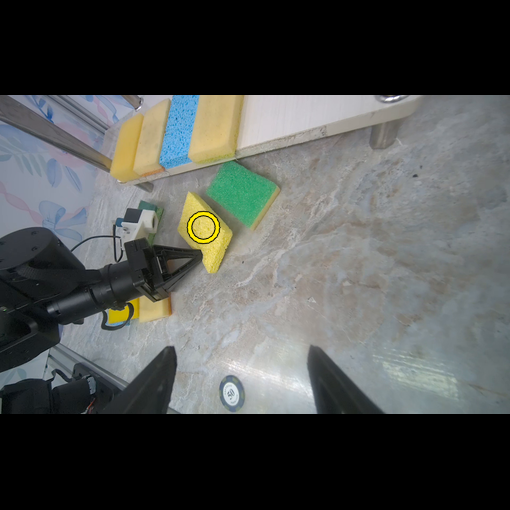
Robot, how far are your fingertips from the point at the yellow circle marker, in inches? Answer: 9.3
